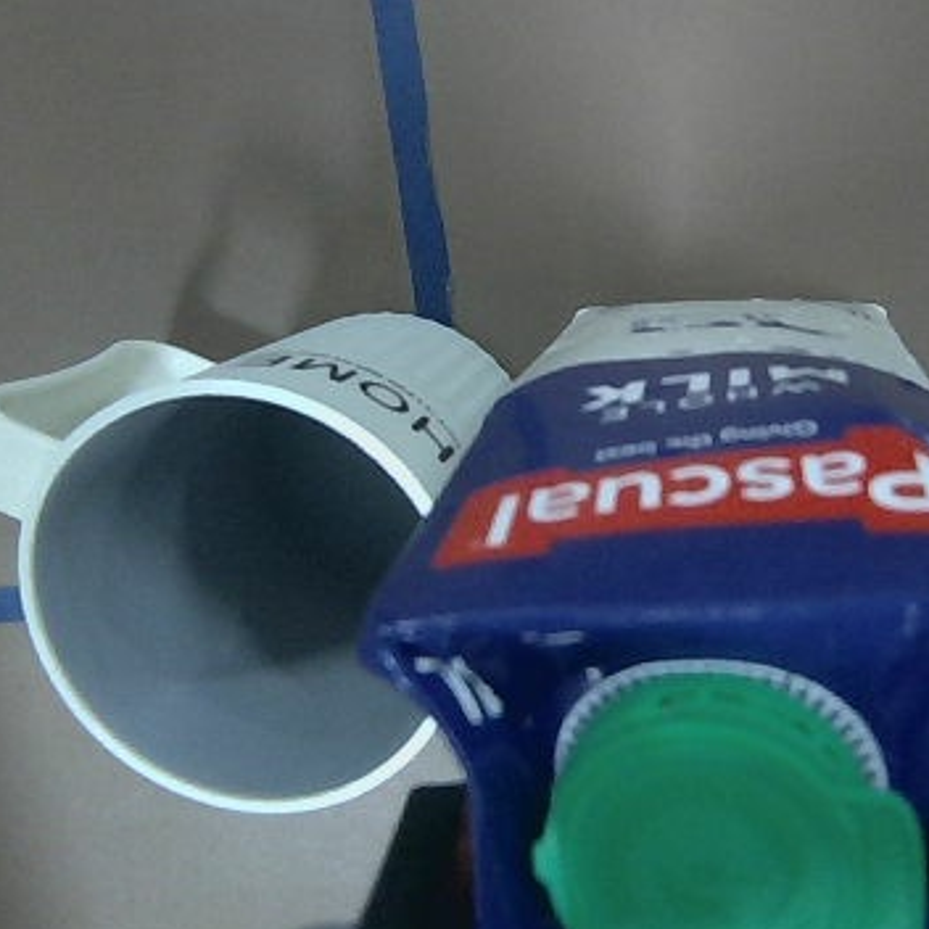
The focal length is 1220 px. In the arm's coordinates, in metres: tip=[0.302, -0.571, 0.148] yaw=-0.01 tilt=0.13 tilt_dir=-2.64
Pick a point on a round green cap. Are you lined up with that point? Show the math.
Round green cap: at (721, 859)
Going straight down, the gripper lands at: (743, 534)
Gap right in the picture ≈ 0.003 m
Gap up in the picture ≈ 0.024 m (measured in the arm's xy plane; from this camera angle, the point appears below the landing spot)
Picture right, in the arm's axes = (cos(yaw), sin(yaw)) = (cos(-0.01), sin(-0.01)) = (1.000, -0.010)
Picture up, in the arm's axes = (-sin(yaw), cos(yaw)) = (0.010, 1.000)
Move = gap right × picture right + gap up × picture up = 0.003 × (1.000, -0.010) + 0.024 × (0.010, 1.000) = (0.003, 0.024) m
Goal = tip + move = (0.302, -0.571) + (0.003, 0.024) = (0.305, -0.547) m
Distance to move = √(0.003² + 0.024²) = 0.024 m
Lined up (within 0.02 m)? 0.024 ≥ 0.02, so no
